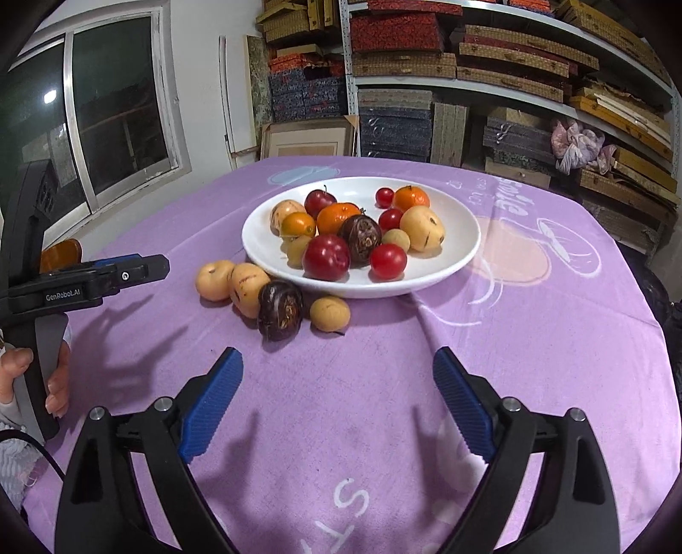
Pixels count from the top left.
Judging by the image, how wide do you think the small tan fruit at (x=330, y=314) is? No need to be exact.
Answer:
The true width of the small tan fruit at (x=330, y=314) is 3 centimetres.
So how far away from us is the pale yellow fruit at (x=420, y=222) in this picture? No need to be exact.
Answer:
The camera's distance to the pale yellow fruit at (x=420, y=222) comes out to 24 centimetres.
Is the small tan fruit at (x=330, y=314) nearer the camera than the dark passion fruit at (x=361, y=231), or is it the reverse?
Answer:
Comparing the small tan fruit at (x=330, y=314) with the dark passion fruit at (x=361, y=231), the nearer to the camera is the small tan fruit.
